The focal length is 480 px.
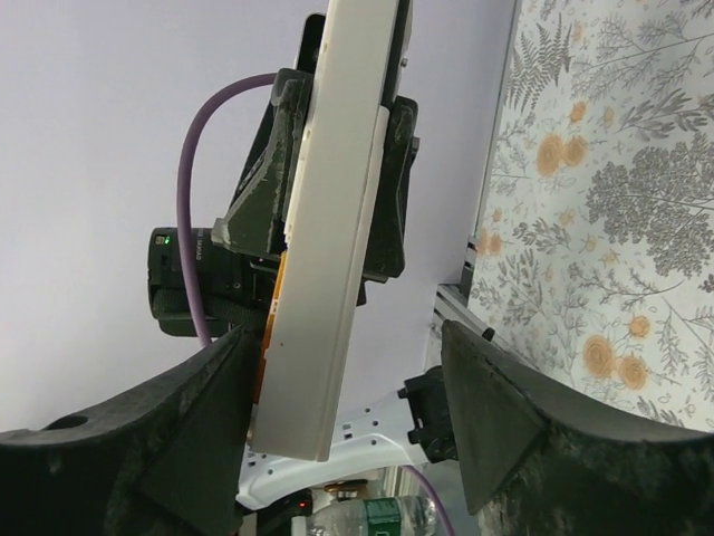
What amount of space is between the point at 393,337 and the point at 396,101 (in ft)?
2.274

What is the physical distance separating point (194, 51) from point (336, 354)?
23.68 inches

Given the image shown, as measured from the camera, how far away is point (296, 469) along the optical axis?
47.1cm

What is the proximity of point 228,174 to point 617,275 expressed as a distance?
494 millimetres

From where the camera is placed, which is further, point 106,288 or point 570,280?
point 106,288

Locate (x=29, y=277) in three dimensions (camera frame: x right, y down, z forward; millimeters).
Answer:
(-451, 13, 654)

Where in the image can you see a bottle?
(377, 519)

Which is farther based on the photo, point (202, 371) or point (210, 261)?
point (210, 261)

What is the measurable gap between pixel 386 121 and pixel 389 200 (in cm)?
2.9

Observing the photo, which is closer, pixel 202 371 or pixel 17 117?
pixel 202 371

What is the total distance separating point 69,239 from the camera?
650 mm

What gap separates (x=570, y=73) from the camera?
1.630 ft

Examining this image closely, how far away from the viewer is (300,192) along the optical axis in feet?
0.437

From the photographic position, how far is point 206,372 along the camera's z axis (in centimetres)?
10.1

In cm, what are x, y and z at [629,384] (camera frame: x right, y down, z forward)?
(23.1, 9.9, 40.7)

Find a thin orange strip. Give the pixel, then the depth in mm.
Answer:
[268, 333], 133 mm

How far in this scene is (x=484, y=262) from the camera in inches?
25.86

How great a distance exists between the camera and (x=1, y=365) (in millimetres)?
684

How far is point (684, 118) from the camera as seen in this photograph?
0.368 metres
